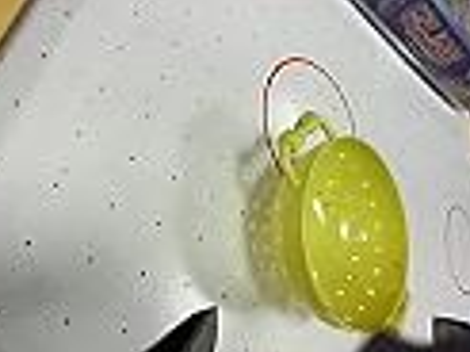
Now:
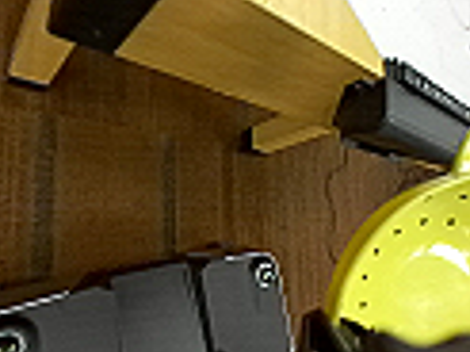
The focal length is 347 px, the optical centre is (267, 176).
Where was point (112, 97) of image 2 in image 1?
hidden
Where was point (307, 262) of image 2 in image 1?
out of view
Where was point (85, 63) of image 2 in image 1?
hidden
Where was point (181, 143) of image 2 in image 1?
hidden
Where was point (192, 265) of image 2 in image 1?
out of view
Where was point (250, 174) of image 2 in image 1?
hidden
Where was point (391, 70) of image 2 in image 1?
out of view
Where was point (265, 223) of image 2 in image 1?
out of view
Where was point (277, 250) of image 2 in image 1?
out of view
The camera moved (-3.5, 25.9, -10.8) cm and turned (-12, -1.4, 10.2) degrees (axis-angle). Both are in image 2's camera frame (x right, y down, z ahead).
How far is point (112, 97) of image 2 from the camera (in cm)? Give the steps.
Match in image 1: hidden, so can't triangulate
Estimated depth ≈ 96.0 cm
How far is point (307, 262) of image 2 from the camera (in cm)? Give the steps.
Match in image 1: out of view, so can't triangulate
Estimated depth ≈ 137.3 cm
